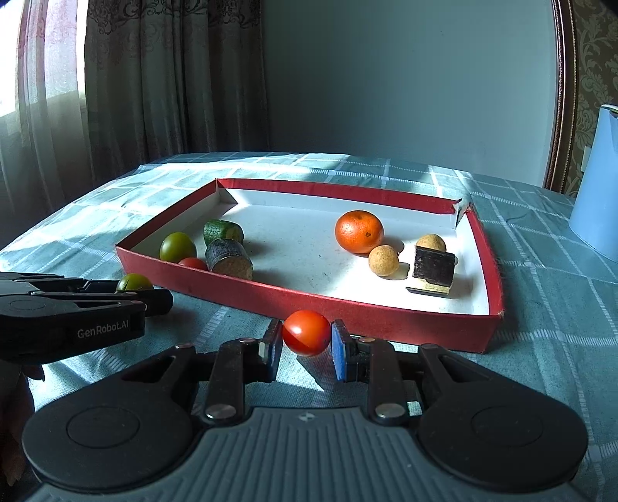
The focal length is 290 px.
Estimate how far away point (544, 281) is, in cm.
21.6
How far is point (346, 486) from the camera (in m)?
0.04
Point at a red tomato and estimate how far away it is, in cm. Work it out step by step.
Position in the image: (307, 332)
Edges: (306, 309), (306, 356)
Span in the image = 356 - 309 = 47 px
True span ≈ 2.3 cm
Distance = focal length * true span / span in the image = 290 * 2.3 / 47 = 14.2 cm
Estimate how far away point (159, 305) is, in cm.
18.5
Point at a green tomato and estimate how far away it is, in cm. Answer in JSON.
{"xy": [178, 247], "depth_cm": 23.3}
